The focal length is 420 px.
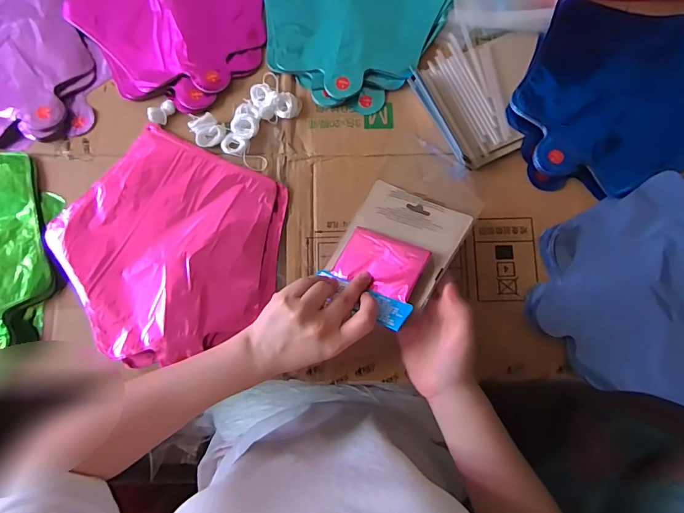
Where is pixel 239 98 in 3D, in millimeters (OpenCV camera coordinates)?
(-122, -189, 496)

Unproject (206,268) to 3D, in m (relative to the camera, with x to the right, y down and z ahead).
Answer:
(-0.144, 0.013, 0.442)

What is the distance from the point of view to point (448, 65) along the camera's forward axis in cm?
48.9

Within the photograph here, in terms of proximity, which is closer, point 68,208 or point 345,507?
point 345,507

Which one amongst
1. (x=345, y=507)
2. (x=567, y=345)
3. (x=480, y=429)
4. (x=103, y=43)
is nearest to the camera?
(x=345, y=507)

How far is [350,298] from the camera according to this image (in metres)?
0.386

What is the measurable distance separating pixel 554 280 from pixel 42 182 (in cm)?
58.0

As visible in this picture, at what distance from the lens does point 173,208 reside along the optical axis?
18.04 inches

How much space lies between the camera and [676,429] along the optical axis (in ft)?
1.966

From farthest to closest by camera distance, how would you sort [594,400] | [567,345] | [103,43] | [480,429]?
[594,400] → [103,43] → [567,345] → [480,429]

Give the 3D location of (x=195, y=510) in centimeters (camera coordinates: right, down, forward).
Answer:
(-10.3, 17.8, 29.1)

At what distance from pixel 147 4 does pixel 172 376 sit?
0.446 m

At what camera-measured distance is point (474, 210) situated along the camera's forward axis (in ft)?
1.418

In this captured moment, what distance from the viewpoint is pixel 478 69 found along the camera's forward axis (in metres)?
0.488

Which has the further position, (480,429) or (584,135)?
(584,135)

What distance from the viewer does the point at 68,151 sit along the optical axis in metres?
0.485

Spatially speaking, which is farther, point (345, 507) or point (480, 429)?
point (480, 429)

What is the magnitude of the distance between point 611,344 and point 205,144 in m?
0.491

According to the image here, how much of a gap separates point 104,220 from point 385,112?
34.0 centimetres

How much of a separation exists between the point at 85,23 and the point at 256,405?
531 millimetres

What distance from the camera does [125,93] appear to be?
493 mm

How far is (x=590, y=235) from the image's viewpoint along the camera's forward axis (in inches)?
17.41

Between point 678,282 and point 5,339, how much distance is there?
716 mm
